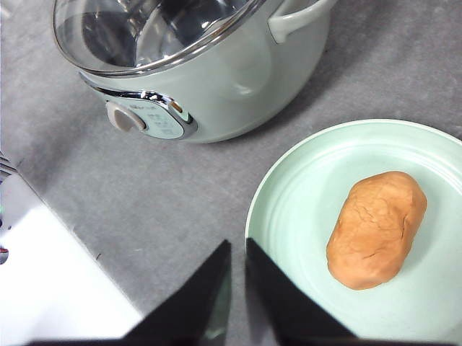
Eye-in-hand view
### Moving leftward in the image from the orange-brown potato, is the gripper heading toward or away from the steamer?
Toward.

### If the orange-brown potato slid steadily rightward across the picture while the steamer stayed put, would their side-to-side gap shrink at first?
No.

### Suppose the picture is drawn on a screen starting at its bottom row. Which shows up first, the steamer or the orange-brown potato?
The orange-brown potato.

